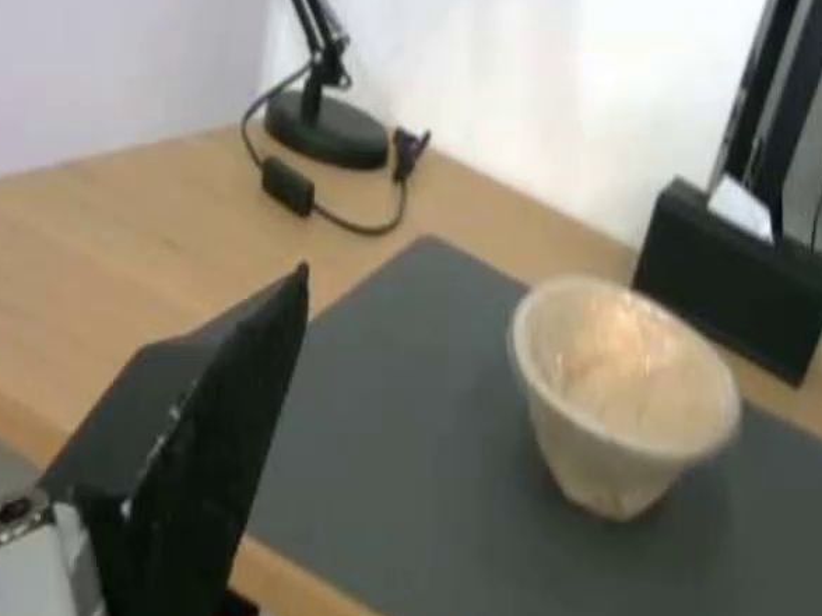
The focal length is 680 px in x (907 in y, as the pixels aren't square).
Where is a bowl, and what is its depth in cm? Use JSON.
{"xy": [622, 393], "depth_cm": 50.8}
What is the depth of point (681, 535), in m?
0.450
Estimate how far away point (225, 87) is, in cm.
104.9
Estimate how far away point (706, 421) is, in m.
0.452
